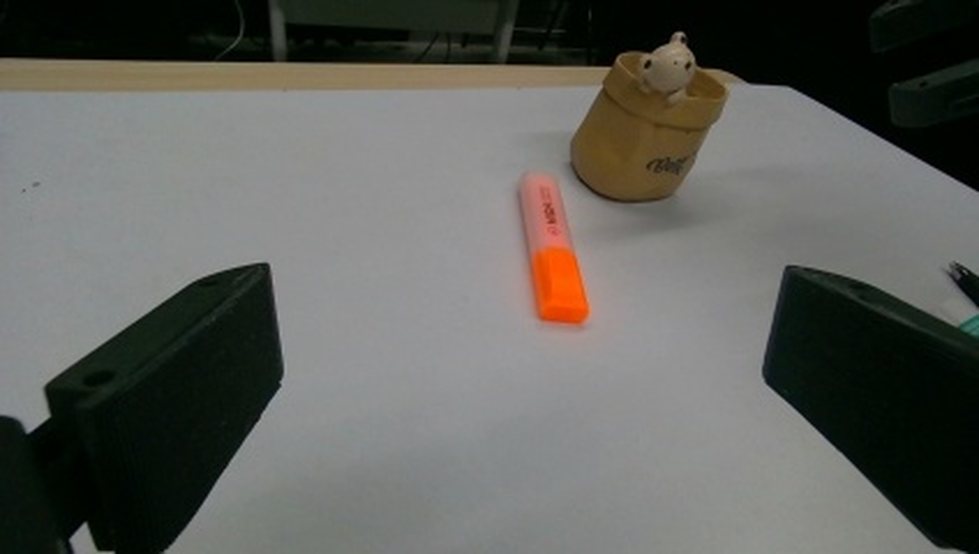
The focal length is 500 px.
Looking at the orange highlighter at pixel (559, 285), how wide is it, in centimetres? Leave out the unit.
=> 2.5
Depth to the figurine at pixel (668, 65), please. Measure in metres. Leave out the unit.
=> 0.277
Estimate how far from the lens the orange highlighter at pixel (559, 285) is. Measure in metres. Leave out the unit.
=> 0.250
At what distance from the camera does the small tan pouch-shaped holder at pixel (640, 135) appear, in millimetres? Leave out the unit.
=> 311
